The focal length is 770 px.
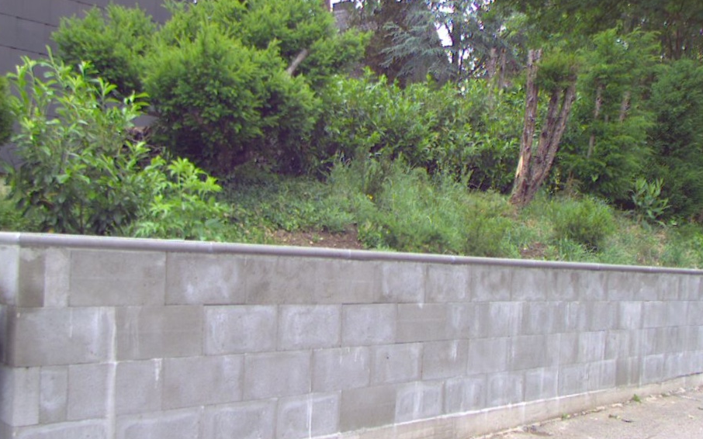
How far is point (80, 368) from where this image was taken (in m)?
3.37

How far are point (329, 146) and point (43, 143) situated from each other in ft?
16.1

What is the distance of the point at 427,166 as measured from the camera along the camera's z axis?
391 inches

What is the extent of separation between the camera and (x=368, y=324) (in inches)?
186

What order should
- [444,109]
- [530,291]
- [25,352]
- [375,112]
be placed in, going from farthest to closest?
[444,109]
[375,112]
[530,291]
[25,352]

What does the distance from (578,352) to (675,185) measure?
8.22m

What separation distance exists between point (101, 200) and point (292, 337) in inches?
70.1

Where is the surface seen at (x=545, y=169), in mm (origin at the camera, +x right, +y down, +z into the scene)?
(2633, -644, 10847)

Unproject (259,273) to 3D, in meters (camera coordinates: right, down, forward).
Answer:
(-0.50, 0.28, 4.12)

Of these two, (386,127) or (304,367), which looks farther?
(386,127)

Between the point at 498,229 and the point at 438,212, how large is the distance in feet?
4.05

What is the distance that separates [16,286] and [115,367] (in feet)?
1.94

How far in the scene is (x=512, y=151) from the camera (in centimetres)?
1179

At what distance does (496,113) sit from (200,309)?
30.0 ft

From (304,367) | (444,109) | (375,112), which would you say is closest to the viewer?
(304,367)

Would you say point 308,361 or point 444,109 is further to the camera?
point 444,109

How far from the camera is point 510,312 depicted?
5.82m

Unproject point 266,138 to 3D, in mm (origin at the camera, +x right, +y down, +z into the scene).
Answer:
(-862, -781, 7750)

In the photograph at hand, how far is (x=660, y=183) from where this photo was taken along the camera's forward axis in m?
13.4

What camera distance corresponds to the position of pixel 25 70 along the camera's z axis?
4.84 metres

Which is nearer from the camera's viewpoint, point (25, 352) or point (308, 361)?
point (25, 352)

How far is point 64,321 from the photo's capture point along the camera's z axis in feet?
11.0

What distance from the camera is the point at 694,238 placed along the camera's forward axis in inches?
525
